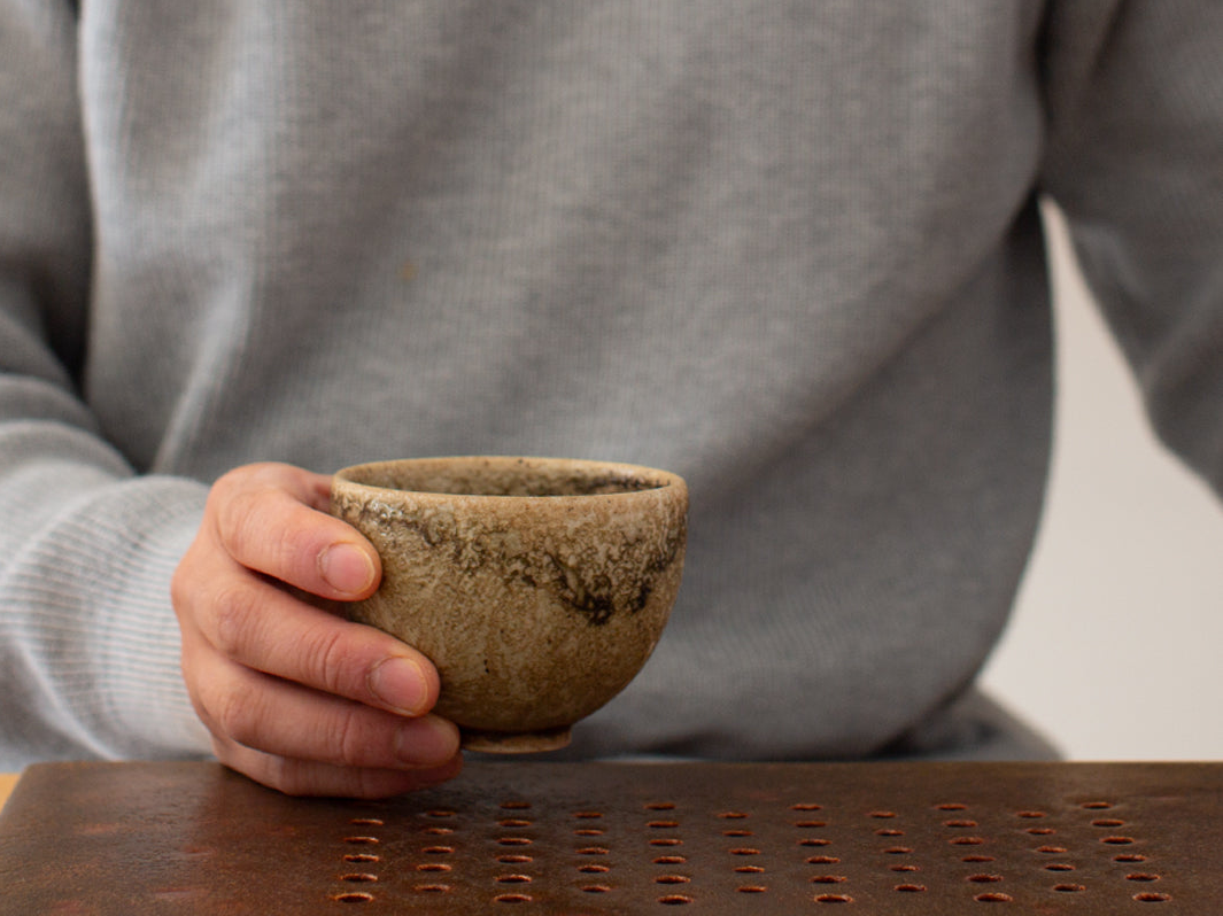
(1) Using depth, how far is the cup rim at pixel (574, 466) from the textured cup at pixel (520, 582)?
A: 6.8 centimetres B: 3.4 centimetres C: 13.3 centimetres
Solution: A
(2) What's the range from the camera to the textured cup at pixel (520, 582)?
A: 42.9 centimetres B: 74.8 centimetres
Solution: A
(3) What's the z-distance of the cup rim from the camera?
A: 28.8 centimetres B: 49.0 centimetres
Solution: B
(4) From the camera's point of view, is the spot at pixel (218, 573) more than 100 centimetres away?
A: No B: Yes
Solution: A
